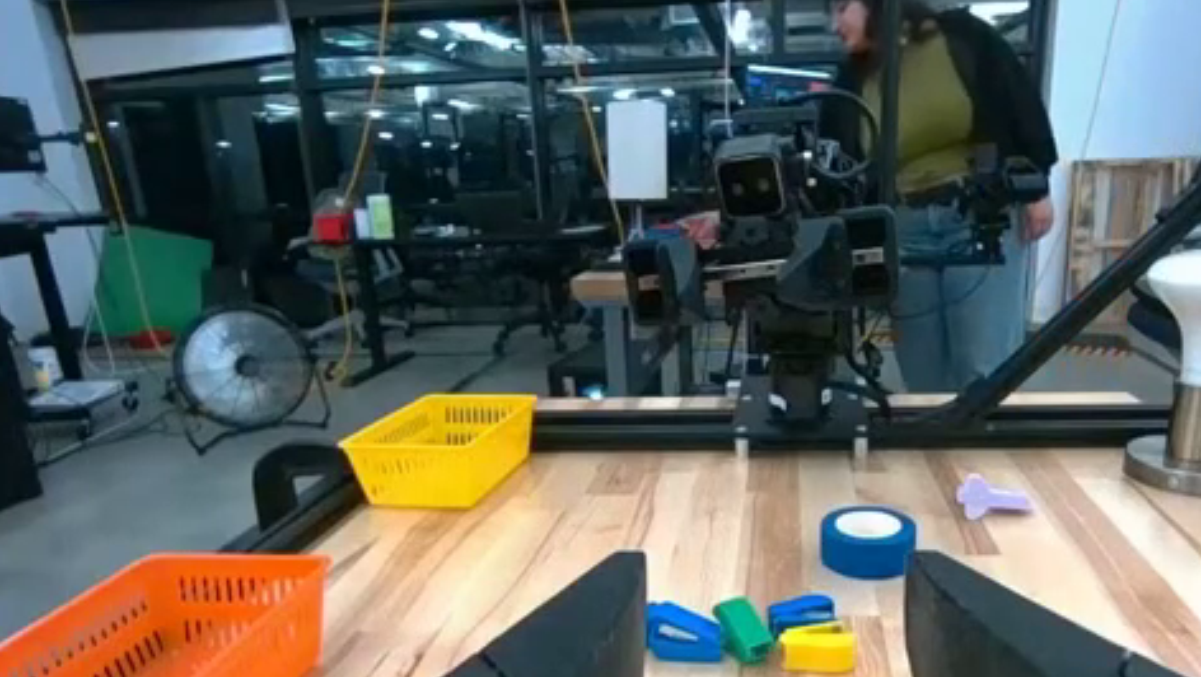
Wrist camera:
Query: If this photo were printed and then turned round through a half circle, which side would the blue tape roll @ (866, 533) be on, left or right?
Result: Left
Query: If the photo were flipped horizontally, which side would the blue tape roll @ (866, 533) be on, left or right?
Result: Left
